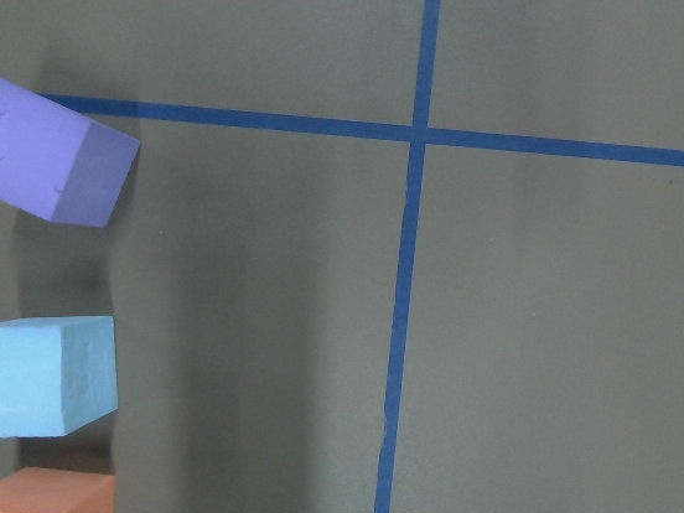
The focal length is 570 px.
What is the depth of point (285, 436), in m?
0.38
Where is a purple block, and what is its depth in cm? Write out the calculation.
Position in the image: (65, 161)
Edges: (28, 210), (71, 110)
Size in the image = sqrt((71 - 28)^2 + (210 - 110)^2) = 109 px
Physical size: about 6.0 cm
Depth = focal length * physical size / size in the image = 570 * 6.0 / 109 = 31.4 cm
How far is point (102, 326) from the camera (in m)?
0.36
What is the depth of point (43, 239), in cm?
37.2
